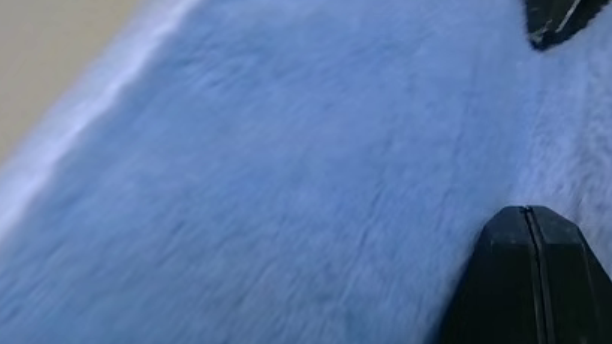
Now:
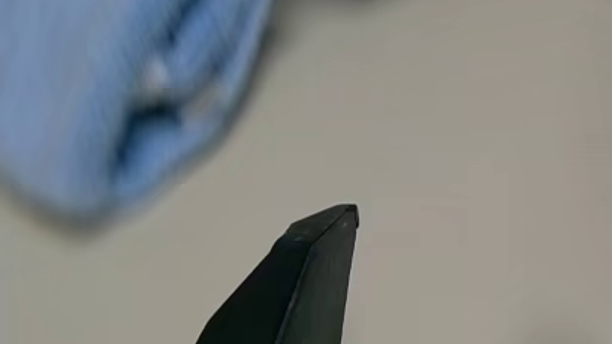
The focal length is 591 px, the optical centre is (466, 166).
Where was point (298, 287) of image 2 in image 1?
on the gripper
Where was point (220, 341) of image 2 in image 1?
on the gripper
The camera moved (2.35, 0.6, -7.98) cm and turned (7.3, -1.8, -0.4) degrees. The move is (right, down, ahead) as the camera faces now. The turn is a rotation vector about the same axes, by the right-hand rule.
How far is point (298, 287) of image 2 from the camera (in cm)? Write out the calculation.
Same point in image 1: it moves with the camera, so can't triangulate
Depth ≈ 8.4 cm
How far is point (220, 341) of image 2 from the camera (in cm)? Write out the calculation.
Same point in image 1: it moves with the camera, so can't triangulate
Depth ≈ 7.4 cm
